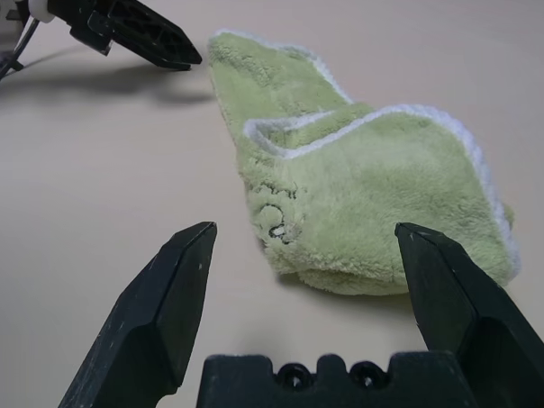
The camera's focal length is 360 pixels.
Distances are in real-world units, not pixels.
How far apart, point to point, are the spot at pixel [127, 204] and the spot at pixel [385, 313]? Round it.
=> 16 centimetres
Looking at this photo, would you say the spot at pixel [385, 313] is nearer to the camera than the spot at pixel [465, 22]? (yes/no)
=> yes
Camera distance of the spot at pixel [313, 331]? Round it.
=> 17 centimetres
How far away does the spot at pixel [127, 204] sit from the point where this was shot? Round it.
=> 22 centimetres
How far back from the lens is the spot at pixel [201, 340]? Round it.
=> 17 centimetres
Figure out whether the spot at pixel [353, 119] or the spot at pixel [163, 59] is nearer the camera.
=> the spot at pixel [353, 119]
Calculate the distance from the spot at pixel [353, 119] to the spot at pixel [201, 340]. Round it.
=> 17 centimetres
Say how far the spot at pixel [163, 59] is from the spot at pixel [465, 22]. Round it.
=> 46 centimetres
